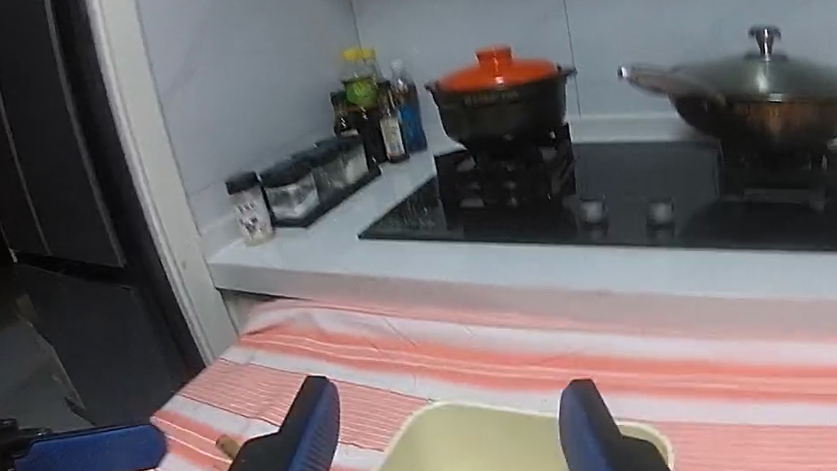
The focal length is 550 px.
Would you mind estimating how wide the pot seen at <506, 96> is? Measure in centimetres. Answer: Approximately 20.1 centimetres.
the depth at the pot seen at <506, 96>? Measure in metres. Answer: It's about 0.761 metres away.
